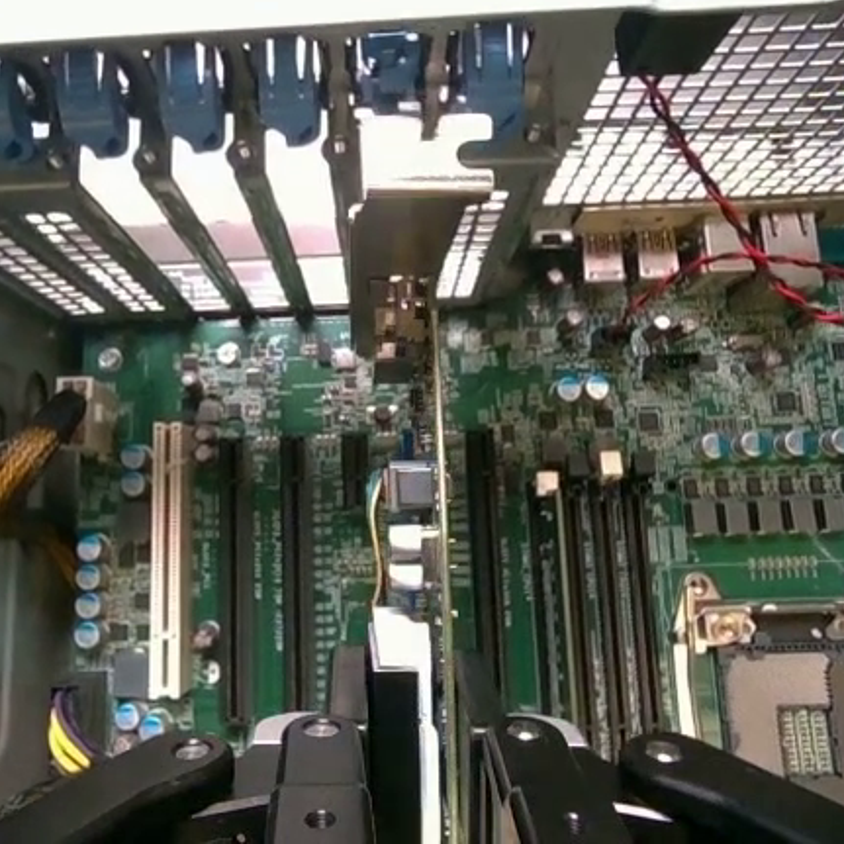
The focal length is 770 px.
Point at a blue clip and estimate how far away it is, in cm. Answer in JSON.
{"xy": [85, 75], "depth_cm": 15.1}
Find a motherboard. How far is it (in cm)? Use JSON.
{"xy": [707, 496], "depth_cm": 25.1}
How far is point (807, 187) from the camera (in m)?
0.227
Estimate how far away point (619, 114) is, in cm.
18.3
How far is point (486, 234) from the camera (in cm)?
20.1
